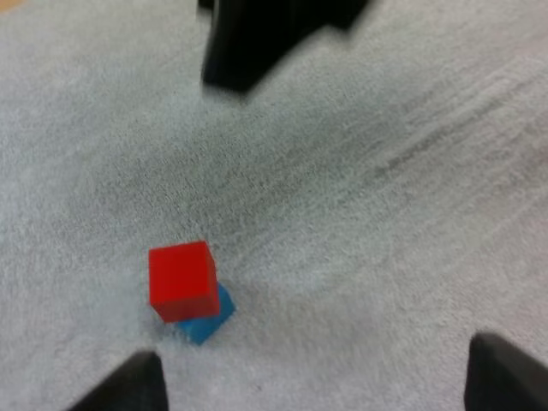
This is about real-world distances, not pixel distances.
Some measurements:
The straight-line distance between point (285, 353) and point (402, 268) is 0.09 metres.
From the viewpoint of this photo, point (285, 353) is 0.30 metres away.
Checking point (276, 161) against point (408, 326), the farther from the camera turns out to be point (276, 161).
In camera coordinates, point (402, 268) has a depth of 0.33 metres.
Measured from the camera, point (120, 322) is 0.31 metres away.
